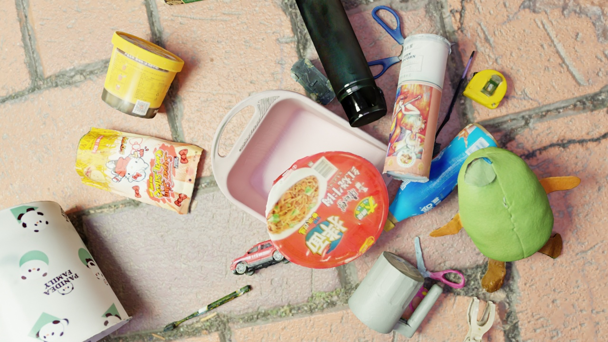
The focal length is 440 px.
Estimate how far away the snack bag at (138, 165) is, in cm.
78.8
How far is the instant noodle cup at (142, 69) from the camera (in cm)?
74.8
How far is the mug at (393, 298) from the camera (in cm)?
70.6
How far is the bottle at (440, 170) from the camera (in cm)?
69.6
